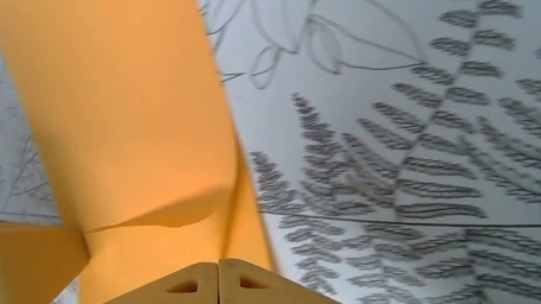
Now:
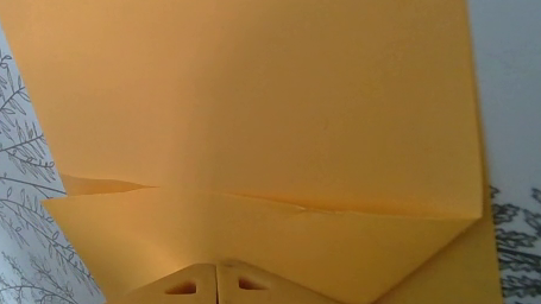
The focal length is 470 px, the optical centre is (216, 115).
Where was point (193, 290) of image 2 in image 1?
on the gripper
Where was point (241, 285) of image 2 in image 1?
on the gripper
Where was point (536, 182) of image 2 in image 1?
[301, 177]
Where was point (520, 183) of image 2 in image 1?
[295, 178]
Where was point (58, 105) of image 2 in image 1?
[73, 154]
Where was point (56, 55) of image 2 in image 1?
[75, 121]
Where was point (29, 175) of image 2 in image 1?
[43, 209]
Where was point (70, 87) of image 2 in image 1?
[82, 142]
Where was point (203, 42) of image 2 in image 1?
[161, 113]
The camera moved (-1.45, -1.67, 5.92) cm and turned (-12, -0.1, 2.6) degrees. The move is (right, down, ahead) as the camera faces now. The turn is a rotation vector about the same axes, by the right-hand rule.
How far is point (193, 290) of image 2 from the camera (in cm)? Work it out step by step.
Same point in image 1: it moves with the camera, so can't triangulate
Depth ≈ 8.1 cm
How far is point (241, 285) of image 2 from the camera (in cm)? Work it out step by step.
Same point in image 1: it moves with the camera, so can't triangulate
Depth ≈ 8.2 cm
